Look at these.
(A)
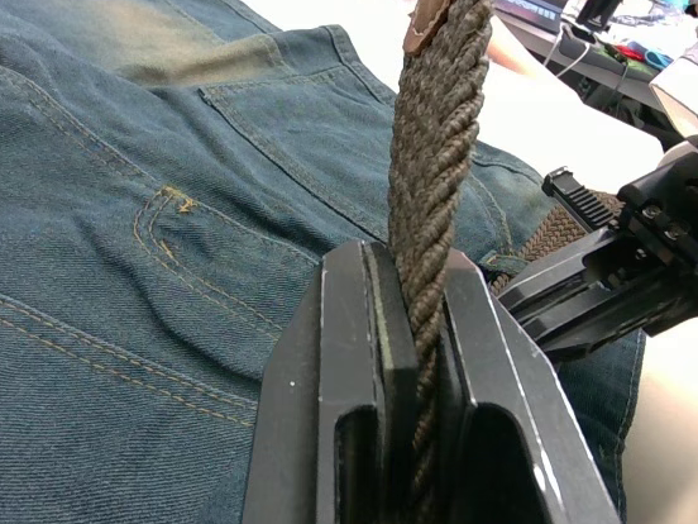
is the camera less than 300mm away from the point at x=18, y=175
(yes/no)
Yes.
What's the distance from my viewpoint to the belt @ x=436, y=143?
70mm.
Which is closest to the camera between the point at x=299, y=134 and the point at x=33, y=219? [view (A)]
The point at x=33, y=219.
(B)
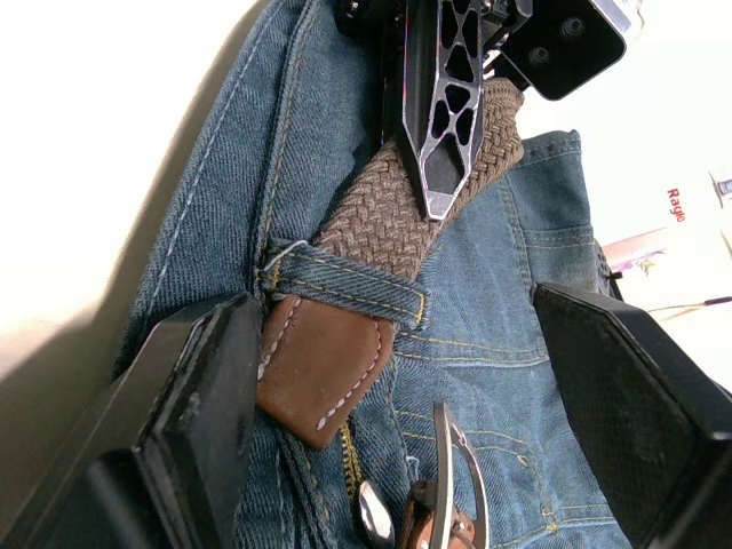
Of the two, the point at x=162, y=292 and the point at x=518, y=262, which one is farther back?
The point at x=518, y=262.
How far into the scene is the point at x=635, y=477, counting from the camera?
68mm.
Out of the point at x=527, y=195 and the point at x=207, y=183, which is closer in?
The point at x=207, y=183.
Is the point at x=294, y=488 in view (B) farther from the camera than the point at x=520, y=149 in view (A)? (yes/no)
No.
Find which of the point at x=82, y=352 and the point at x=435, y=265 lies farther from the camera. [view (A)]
The point at x=82, y=352.
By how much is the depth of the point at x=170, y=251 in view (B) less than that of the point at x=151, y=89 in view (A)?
201mm.
